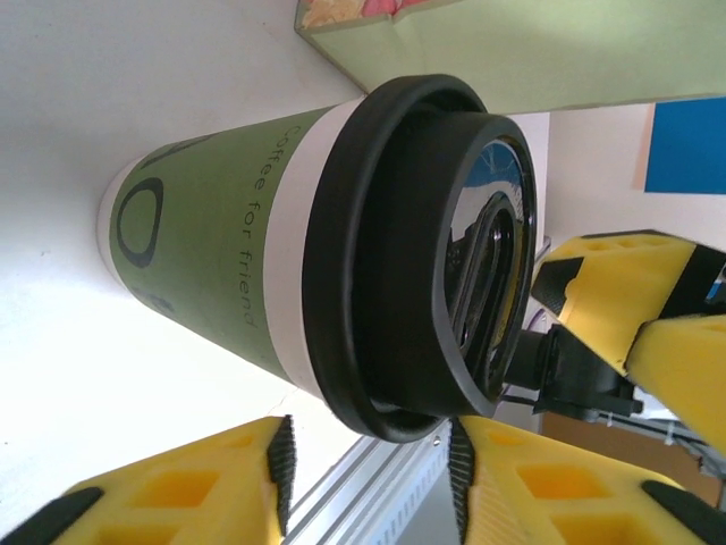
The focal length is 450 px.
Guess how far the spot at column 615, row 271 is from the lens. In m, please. around 0.163 m
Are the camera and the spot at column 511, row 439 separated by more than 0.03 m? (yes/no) yes
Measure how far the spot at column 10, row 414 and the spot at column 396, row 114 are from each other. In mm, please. around 148 mm
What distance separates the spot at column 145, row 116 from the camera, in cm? around 16.1 cm
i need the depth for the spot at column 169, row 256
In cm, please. around 11.5 cm
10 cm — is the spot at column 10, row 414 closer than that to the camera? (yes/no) no
